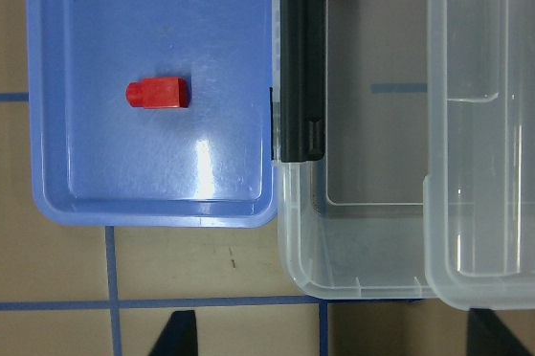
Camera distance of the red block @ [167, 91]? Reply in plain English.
The camera is separated from the red block @ [167, 91] by 45.9 centimetres.
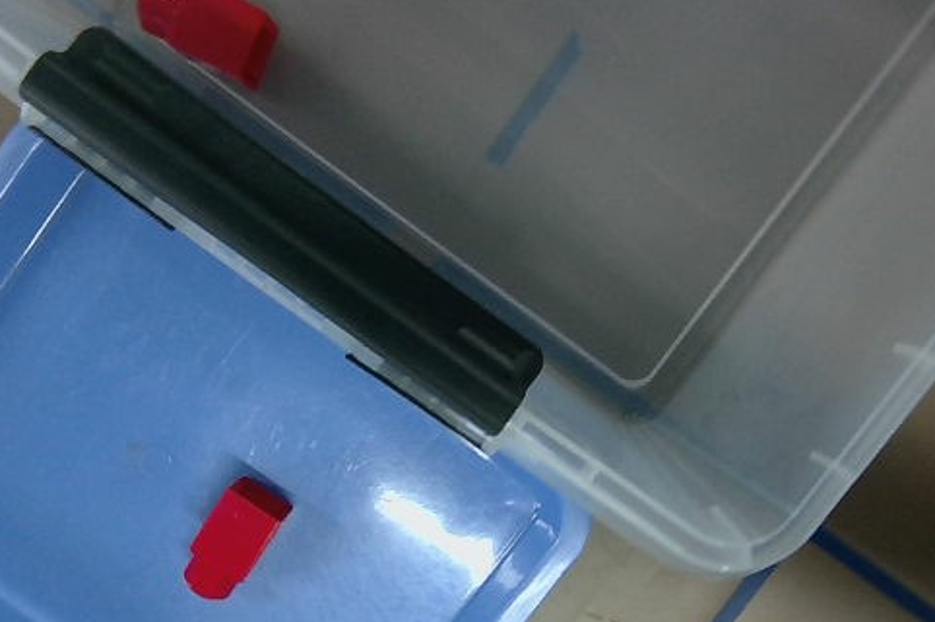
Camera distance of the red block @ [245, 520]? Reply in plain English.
The camera is separated from the red block @ [245, 520] by 44.1 centimetres.
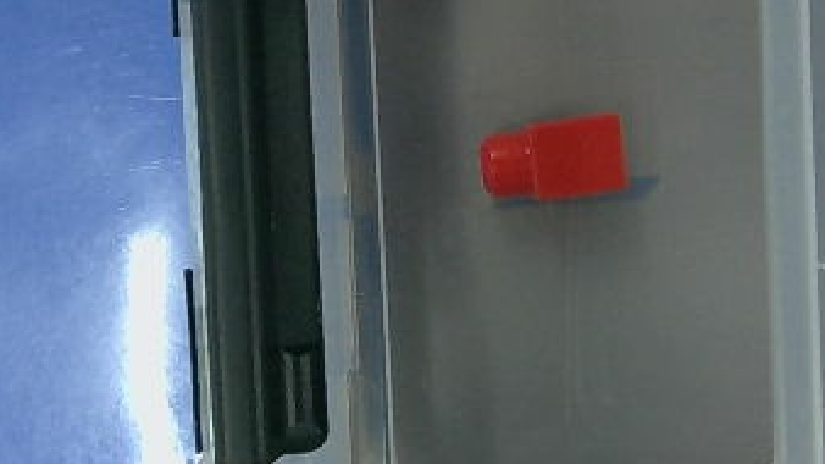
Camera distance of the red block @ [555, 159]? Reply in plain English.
The camera is separated from the red block @ [555, 159] by 45.6 centimetres.
